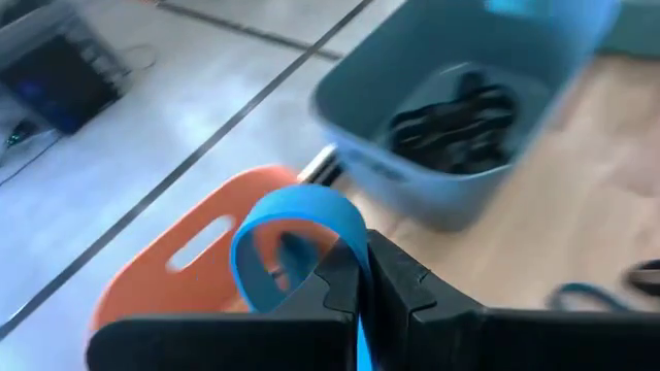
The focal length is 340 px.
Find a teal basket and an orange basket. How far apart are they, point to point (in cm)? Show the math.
Teal basket: pixel (528, 40), depth ≈ 38.1 cm
Orange basket: pixel (152, 289), depth ≈ 26.2 cm
Offset in the image plane ≈ 44.5 cm
Depth offset = 38.1 - 26.2 = 11.9 cm
Straight-line distance = √(offset in the image plane² + depth offset²) = √(44.5² + 11.9²) = 46.1 cm
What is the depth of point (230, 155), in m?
1.771
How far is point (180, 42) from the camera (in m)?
2.663
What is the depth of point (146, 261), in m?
0.254
